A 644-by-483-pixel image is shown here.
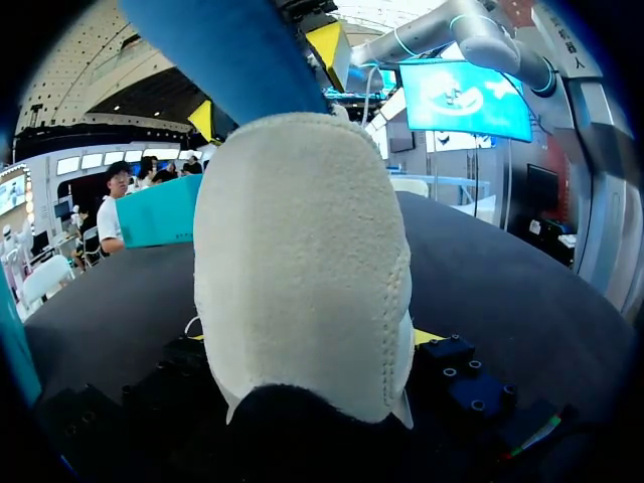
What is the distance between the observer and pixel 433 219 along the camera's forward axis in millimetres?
428

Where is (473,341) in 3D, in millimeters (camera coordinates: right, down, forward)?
(111, 69, 113)

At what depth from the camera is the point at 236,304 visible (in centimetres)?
4.6

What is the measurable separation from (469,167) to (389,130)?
10.467ft

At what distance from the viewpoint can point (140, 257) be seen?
330 mm

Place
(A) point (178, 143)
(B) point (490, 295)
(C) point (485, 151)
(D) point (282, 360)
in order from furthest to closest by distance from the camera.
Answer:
(A) point (178, 143)
(C) point (485, 151)
(B) point (490, 295)
(D) point (282, 360)

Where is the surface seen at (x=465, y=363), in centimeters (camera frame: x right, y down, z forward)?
(5.5, 4.5, 5.8)

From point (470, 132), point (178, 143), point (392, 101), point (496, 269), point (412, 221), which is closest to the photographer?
point (496, 269)

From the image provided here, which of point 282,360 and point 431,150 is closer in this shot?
point 282,360

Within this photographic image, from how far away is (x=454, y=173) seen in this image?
3229 millimetres

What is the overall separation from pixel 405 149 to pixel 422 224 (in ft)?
18.04

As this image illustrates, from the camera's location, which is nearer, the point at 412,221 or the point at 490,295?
the point at 490,295

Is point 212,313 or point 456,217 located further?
point 456,217

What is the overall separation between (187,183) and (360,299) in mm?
425

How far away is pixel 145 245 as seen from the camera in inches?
15.73

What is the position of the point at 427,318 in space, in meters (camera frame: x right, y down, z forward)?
(0.086, 0.058, 0.148)

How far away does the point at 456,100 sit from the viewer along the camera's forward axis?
1048mm

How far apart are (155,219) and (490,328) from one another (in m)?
0.58

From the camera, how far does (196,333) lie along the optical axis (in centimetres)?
14.5

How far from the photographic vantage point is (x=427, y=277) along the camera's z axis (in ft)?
0.68

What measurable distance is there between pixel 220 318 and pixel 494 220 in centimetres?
207.5

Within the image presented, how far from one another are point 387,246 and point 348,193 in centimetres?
1.5

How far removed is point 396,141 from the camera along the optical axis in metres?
5.08
